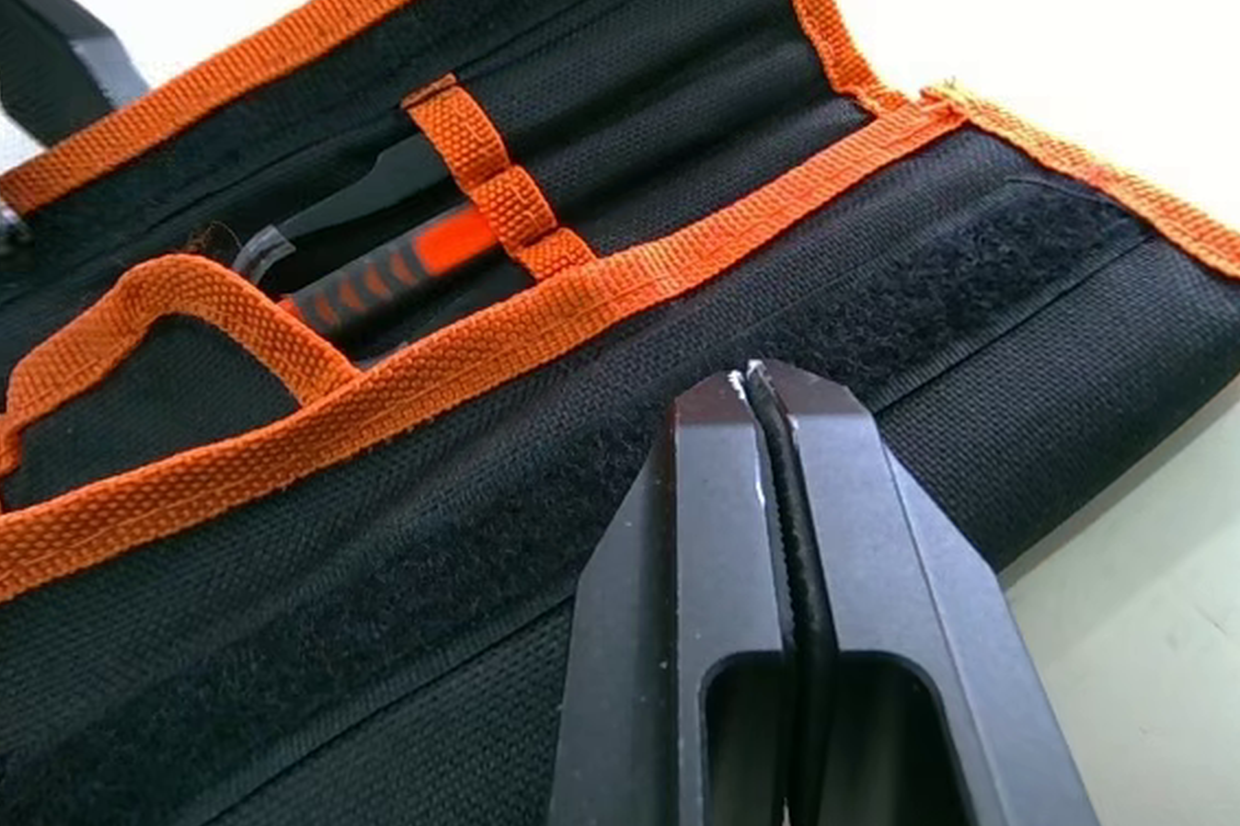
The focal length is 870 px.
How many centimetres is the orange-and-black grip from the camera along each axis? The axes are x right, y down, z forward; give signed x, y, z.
(-4.2, -1.1, 13.5)
